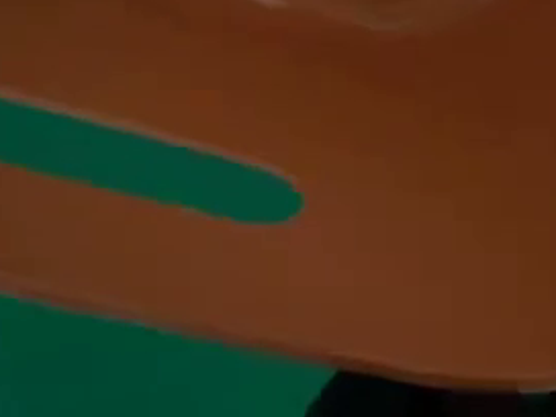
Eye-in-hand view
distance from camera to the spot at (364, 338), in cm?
8.8cm
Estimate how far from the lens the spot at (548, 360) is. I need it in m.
0.083m
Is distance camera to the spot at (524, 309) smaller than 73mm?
Nope
